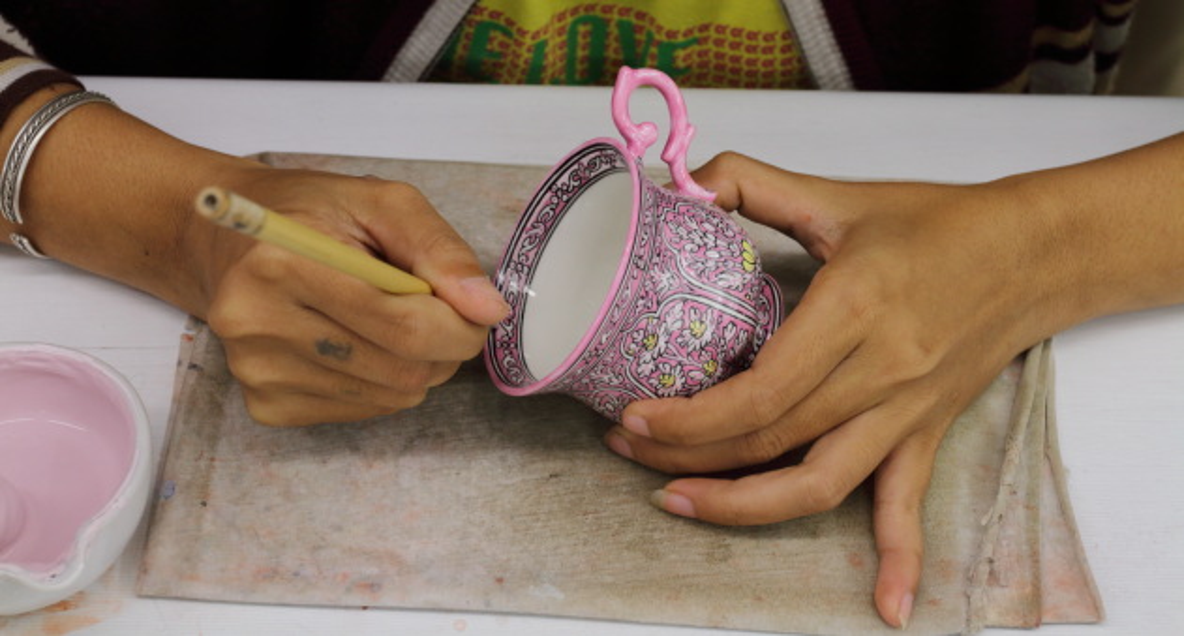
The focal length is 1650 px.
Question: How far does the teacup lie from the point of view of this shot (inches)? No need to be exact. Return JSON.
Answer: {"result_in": 21}

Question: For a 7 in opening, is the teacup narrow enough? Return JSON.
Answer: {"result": true}

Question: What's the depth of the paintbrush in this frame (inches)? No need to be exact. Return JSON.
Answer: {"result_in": 17}

